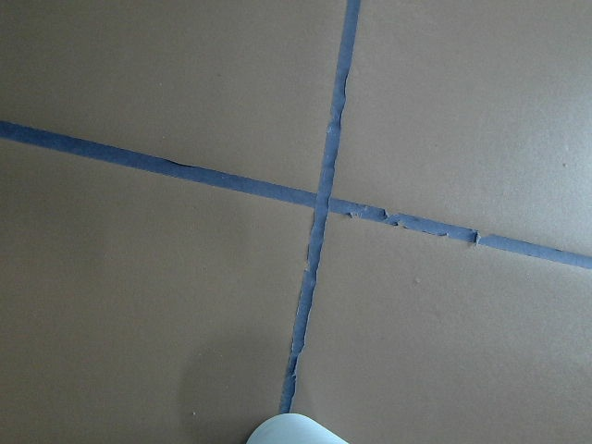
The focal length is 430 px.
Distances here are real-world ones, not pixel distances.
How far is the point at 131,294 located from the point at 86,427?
80 mm

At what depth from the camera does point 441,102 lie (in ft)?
1.071

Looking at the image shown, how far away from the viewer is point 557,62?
0.360 m

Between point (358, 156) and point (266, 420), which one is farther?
point (358, 156)

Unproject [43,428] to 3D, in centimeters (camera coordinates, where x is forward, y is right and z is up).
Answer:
(24.4, -14.4, -11.6)

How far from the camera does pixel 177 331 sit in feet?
0.873

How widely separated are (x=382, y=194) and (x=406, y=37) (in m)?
0.121

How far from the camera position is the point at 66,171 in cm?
25.4

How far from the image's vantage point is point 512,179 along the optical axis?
34.1cm

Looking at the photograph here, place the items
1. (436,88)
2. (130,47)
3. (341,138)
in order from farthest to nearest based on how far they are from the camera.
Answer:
(436,88)
(341,138)
(130,47)

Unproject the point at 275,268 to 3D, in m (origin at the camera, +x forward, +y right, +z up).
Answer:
(0.285, -0.014, -0.029)

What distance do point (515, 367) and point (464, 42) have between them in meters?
0.256

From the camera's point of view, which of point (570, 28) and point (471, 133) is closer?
point (471, 133)

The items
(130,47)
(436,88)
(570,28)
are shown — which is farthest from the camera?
(570,28)

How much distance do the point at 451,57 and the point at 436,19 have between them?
0.102 feet

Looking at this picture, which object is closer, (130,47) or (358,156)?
(130,47)

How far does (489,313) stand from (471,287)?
0.026m

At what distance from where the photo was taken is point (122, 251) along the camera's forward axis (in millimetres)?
260

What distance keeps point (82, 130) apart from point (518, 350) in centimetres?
34.6

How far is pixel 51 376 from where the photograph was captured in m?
0.246

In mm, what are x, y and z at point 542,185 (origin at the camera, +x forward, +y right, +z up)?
(349, 200, 32)

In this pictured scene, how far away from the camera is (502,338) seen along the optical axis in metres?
0.330

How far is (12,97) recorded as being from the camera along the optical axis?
0.816ft
